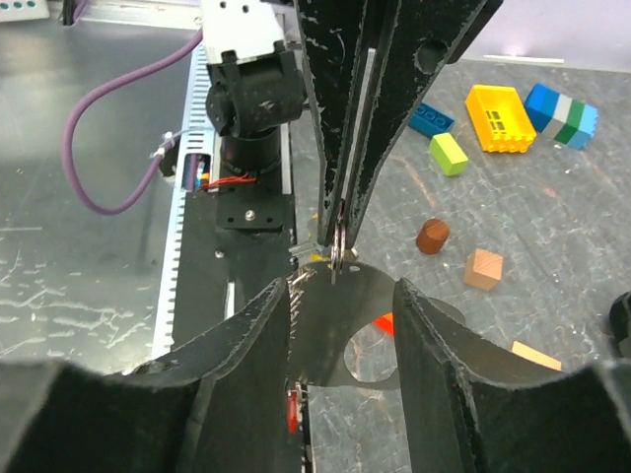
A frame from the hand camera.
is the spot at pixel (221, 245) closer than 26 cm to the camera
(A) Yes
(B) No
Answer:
B
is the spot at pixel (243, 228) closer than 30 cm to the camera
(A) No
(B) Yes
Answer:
A
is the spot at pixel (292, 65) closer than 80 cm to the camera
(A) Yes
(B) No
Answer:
A
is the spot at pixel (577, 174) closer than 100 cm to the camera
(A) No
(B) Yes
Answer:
B
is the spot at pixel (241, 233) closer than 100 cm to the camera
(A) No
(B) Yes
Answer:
B
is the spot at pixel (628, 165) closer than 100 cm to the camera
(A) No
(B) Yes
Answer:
B
